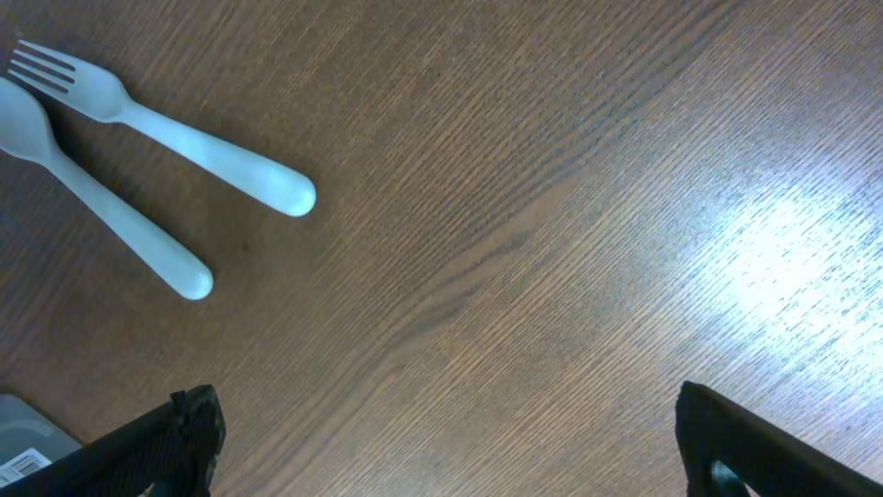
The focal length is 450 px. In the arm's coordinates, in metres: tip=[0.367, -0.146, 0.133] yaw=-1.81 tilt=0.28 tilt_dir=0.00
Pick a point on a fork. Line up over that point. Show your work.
Fork: pixel (93, 94)
Spot straight below the gripper: (457, 272)
Gap right in the image ≈ -0.183 m
Gap up in the image ≈ 0.089 m
Image right, in the arm's axes = (cos(yaw), sin(yaw)) = (cos(-1.81), sin(-1.81)) = (-0.237, -0.972)
Image up, in the arm's axes = (-sin(yaw), cos(yaw)) = (0.972, -0.237)
Move = gap right × image right + gap up × image up = -0.183 × (-0.237, -0.972) + 0.089 × (0.972, -0.237) = (0.130, 0.157) m
Goal = tip + move = (0.367, -0.146) + (0.130, 0.157) = (0.497, 0.011) m
Length of the move = √(0.130² + 0.157²) = 0.204 m
Lined up before the move (within 0.02 m)? 0.204 ≥ 0.02, so no
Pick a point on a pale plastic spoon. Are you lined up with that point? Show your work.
Pale plastic spoon: pixel (25, 131)
Spot straight below the gripper: (457, 272)
Gap right in the image ≈ -0.222 m
Gap up in the image ≈ 0.070 m
Image right, in the arm's axes = (cos(yaw), sin(yaw)) = (cos(-1.81), sin(-1.81)) = (-0.237, -0.972)
Image up, in the arm's axes = (-sin(yaw), cos(yaw)) = (0.972, -0.237)
Move = gap right × image right + gap up × image up = -0.222 × (-0.237, -0.972) + 0.070 × (0.972, -0.237) = (0.121, 0.199) m
Goal = tip + move = (0.367, -0.146) + (0.121, 0.199) = (0.488, 0.053) m
Length of the move = √(0.121² + 0.199²) = 0.233 m
Lined up (within 0.02 m)? 0.233 ≥ 0.02, so no
